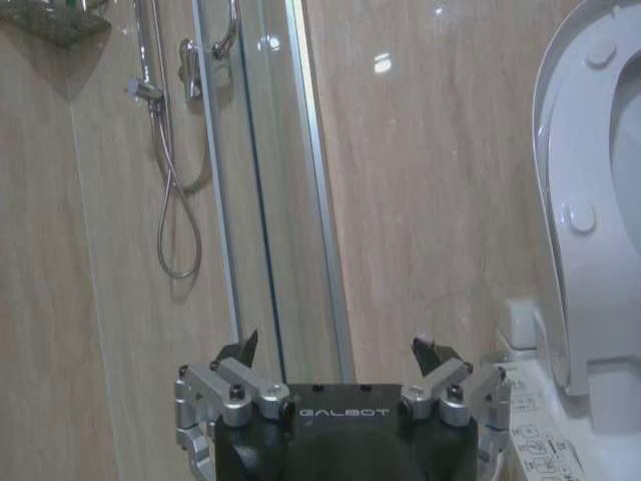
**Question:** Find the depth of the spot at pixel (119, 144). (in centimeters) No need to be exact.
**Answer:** about 105 cm

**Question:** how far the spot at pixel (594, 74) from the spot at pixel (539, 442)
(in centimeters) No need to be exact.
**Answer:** about 43 cm

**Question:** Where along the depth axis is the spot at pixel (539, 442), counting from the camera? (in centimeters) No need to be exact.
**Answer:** about 40 cm

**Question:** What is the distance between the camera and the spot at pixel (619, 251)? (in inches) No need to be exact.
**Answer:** about 17 in

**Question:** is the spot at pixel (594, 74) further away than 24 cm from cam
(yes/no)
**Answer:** yes

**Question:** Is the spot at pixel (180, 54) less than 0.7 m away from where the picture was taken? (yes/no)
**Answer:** no

